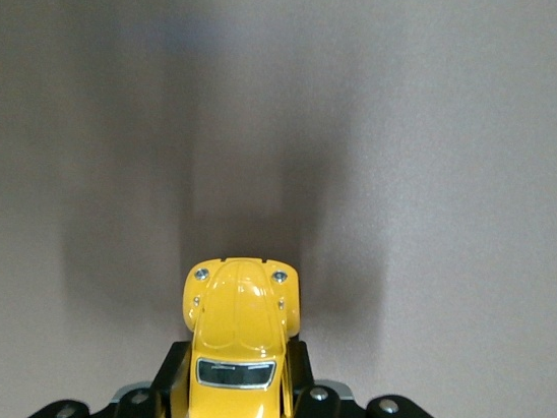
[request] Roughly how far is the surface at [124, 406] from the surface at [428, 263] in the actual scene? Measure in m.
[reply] 0.125 m
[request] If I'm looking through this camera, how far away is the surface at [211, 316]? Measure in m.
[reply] 0.135 m
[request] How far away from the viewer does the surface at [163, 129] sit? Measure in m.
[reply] 0.163 m
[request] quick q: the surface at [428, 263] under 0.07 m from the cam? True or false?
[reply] false
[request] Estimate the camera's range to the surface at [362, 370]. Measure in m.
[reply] 0.170 m
